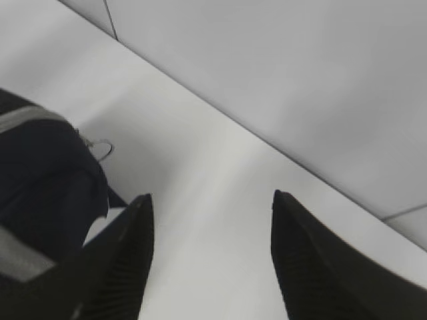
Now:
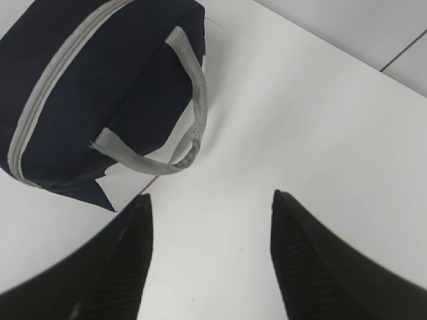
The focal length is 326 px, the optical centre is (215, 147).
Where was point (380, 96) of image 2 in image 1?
hidden
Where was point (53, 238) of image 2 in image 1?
out of view
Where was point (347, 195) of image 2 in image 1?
out of view
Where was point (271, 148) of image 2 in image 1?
out of view
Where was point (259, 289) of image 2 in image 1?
out of view
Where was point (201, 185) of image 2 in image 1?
out of view
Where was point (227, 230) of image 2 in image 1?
out of view
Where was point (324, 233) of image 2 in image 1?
on the gripper
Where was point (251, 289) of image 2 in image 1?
out of view
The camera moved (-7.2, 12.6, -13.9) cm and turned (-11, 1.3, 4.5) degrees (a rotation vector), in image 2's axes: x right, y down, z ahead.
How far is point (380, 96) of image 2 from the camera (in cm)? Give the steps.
Match in image 1: hidden, so can't triangulate
Estimated depth ≈ 48.7 cm
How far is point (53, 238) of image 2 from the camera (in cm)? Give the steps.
Match in image 1: out of view, so can't triangulate
Estimated depth ≈ 44.3 cm
